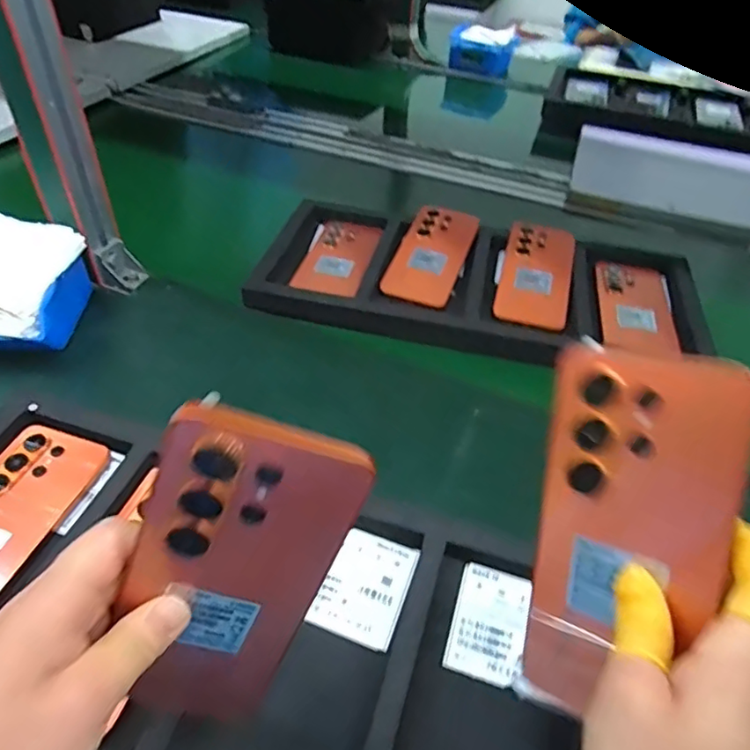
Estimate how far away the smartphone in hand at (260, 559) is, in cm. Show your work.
Edge pixels: (268, 417), (177, 713)
Real size: about 13.0 cm
Apparent size = sqrt((268 - 177)^2 + (713 - 417)^2) = 310 px
Focal length: about 570 px
Depth = focal length * real size / apparent size = 570 * 13.0 / 310 = 23.9 cm
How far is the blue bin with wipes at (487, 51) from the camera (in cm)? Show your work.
Edge pixels: (449, 42), (518, 42)
Real size: about 15.4 cm
Apparent size = 518 - 449 = 69 px
Depth = focal length * real size / apparent size = 570 * 15.4 / 69 = 127.2 cm
